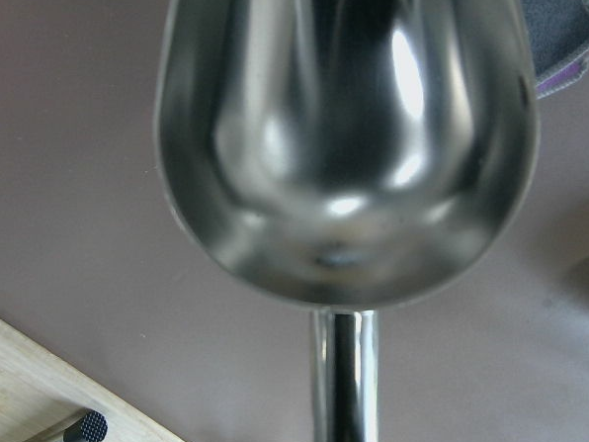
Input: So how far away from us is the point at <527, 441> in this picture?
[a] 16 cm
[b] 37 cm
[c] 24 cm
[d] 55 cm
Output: [d]
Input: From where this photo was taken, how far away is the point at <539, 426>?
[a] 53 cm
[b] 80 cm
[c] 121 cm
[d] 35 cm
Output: [a]
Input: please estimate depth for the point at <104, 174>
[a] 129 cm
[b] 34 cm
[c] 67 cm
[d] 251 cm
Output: [b]
